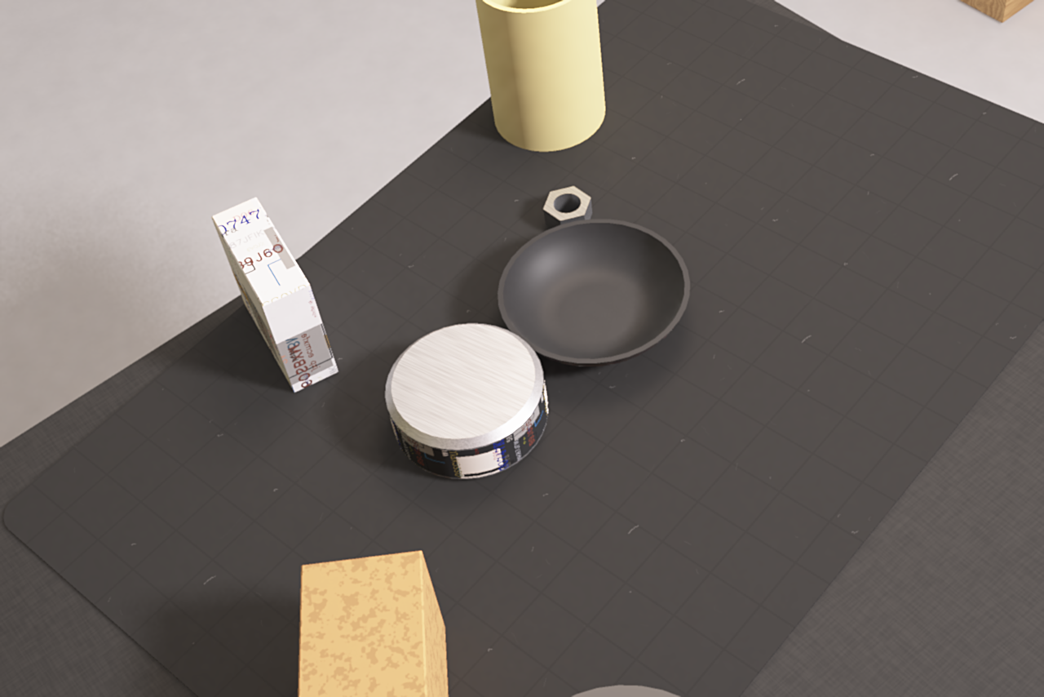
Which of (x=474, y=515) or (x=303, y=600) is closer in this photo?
(x=303, y=600)

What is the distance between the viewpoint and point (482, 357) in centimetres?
78.5

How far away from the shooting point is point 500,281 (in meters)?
0.833

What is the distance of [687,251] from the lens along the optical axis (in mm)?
865

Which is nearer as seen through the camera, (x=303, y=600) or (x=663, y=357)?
(x=303, y=600)

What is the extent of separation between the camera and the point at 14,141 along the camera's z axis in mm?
2114

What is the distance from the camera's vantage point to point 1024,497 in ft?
2.416

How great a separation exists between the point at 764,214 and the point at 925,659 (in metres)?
0.299

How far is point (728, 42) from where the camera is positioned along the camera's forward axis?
0.981 meters

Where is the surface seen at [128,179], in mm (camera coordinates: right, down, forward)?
(-548, -236, 2036)

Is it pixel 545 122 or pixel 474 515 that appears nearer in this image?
pixel 474 515

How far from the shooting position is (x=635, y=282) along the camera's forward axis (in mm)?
848

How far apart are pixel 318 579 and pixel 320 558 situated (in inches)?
3.72

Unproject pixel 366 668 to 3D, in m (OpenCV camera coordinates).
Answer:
(-0.067, 0.138, 0.632)

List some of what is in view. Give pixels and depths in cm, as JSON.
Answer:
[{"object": "can", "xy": [467, 401], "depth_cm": 76.7}, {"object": "nut", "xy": [567, 202], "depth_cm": 89.4}]

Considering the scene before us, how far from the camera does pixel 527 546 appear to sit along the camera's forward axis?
74.8 cm

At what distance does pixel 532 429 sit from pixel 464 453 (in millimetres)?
40

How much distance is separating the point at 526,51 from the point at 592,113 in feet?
0.246
